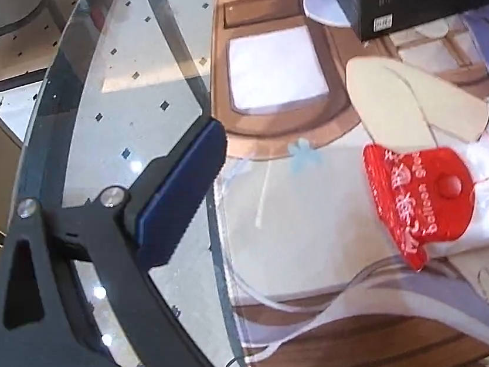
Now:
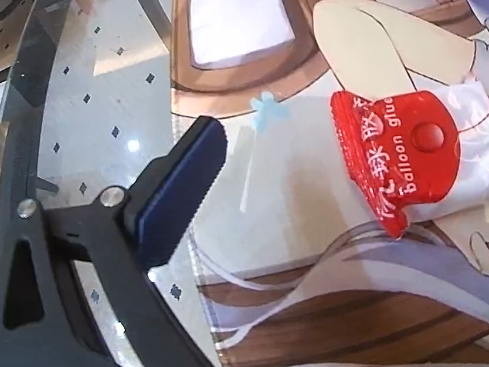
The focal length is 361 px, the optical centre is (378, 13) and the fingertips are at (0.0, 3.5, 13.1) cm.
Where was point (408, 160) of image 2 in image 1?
[431, 205]
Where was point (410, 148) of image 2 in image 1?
[432, 195]
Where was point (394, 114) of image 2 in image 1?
[420, 166]
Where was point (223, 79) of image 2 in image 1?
[261, 125]
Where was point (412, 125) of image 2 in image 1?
[435, 176]
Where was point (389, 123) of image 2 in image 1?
[415, 174]
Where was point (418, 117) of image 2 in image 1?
[440, 169]
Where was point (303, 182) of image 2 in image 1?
[335, 220]
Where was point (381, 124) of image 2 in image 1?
[409, 174]
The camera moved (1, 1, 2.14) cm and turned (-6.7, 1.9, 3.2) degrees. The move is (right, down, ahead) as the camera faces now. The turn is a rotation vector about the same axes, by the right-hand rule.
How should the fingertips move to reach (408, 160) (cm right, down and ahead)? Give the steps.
In image 1: (431, 205)
Lens distortion: too large to triangulate
Depth ≈ 11.3 cm
Right of the camera ≈ 1.0 cm
Down from the camera ≈ 4.9 cm
From the fingertips = (right, down, depth) - fingertips = (1.0, 4.9, 11.3) - (0.0, 3.5, 13.1) = (1.0, 1.4, -1.8) cm
Between the fingers? yes
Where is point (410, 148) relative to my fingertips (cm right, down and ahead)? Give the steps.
In image 1: (432, 195)
Lens distortion: too large to triangulate
Depth ≈ 11.7 cm
Right of the camera ≈ 1.1 cm
Down from the camera ≈ 4.6 cm
From the fingertips = (right, down, depth) - fingertips = (1.1, 4.6, 11.7) - (0.0, 3.5, 13.1) = (1.1, 1.1, -1.4) cm
Between the fingers? yes
